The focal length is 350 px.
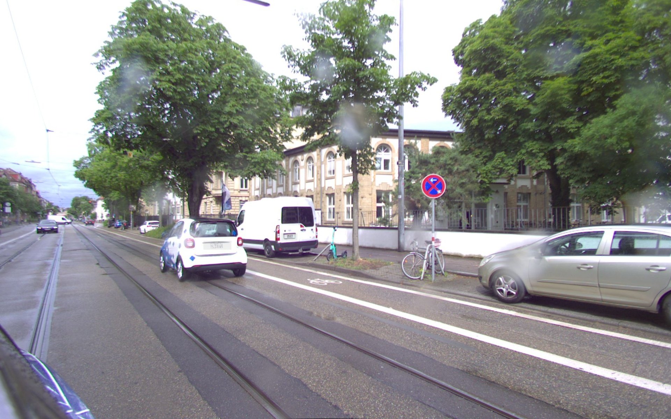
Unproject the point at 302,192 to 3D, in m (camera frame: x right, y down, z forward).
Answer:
(-2.62, -1.49, 32.81)

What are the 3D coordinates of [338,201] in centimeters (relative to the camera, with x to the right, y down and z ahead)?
(67, -57, 2845)

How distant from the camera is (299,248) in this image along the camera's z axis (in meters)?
14.2

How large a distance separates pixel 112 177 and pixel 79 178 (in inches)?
748

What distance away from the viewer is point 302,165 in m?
33.0

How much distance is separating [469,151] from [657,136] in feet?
28.8

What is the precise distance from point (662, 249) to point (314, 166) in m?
27.5

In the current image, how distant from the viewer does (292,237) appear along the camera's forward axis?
1420 centimetres

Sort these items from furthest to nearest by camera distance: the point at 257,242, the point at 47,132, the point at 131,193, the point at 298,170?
the point at 131,193 → the point at 298,170 → the point at 47,132 → the point at 257,242

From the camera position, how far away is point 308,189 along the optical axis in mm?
32167

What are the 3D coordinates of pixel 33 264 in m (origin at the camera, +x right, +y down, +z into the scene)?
(-10.05, 1.86, 11.82)

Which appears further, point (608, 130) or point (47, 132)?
point (47, 132)

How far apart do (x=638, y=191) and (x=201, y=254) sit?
17520 millimetres

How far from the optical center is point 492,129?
18.9 metres

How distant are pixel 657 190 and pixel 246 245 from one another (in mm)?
16572

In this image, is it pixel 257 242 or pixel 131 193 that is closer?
pixel 257 242

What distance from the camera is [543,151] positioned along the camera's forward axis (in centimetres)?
1795

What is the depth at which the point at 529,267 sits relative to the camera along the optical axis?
6.24m

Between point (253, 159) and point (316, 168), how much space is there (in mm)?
8241

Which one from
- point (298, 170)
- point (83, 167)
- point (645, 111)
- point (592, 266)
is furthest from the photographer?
point (83, 167)

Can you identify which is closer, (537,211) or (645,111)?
(645,111)

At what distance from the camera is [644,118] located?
510 inches

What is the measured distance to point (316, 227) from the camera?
1493cm
